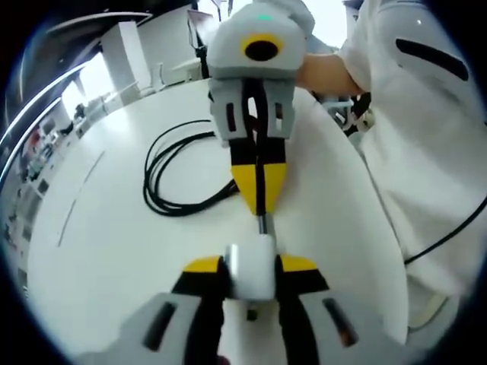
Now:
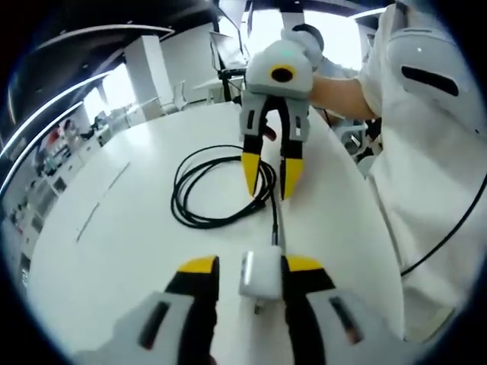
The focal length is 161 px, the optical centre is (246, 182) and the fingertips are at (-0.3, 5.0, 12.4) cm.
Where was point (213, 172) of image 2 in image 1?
[185, 151]
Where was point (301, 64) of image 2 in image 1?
[289, 32]
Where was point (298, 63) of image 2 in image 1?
[284, 31]
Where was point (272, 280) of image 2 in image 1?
[264, 280]
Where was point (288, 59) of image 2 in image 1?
[269, 27]
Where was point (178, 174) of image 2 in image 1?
[149, 157]
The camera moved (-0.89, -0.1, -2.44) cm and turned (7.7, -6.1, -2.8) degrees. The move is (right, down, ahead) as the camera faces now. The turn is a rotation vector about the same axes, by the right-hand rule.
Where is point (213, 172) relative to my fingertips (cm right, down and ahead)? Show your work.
In image 1: (185, 151)
Lens distortion: small
Without the rotation = (185, 151) rotated by (-7.7, 6.1, 2.8) degrees = (206, 171)
Disparity in x = 206 - 213 = -7 px, too small to triangulate
Estimated depth ~ 28.1 cm
Right of the camera ~ -5.9 cm
Down from the camera ~ -1.8 cm
From the fingertips = (right, down, depth) - fingertips = (-5.9, -1.8, 28.1) - (-0.3, 5.0, 12.4) = (-5.6, -6.8, 15.7) cm
Is that point where the fingertips would close? no
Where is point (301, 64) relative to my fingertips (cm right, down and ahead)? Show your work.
In image 1: (289, 32)
Lens distortion: too large to triangulate
Estimated depth ~ 13.1 cm
Right of the camera ~ 5.9 cm
Down from the camera ~ -12.8 cm
From the fingertips = (right, down, depth) - fingertips = (5.9, -12.8, 13.1) - (-0.3, 5.0, 12.4) = (6.2, -17.8, 0.7) cm
Is that point where the fingertips would close? no
